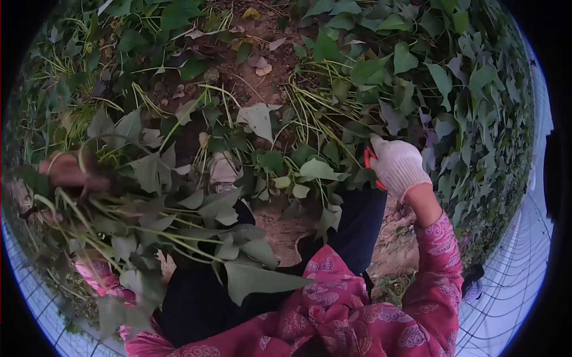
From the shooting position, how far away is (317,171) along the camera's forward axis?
243 millimetres

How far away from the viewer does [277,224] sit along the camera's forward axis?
0.614 meters

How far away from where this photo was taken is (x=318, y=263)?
1.198 feet

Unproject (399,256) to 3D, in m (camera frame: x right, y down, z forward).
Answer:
(0.667, 0.444, 0.790)

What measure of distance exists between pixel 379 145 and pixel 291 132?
0.201 metres

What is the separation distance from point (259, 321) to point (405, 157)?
12.07 inches

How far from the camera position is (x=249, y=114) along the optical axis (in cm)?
27.2

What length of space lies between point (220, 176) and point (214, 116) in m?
0.182

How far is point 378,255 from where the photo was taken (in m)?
0.763

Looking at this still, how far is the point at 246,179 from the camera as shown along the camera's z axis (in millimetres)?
396

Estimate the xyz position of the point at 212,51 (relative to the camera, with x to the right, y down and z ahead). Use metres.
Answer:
(-0.123, -0.231, 0.261)

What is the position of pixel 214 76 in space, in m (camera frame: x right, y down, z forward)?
(-0.112, -0.175, 0.268)

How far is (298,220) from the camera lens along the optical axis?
0.600 m

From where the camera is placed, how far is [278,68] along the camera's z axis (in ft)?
1.099

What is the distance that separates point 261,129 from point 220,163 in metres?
0.177

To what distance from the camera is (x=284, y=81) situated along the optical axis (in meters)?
0.351
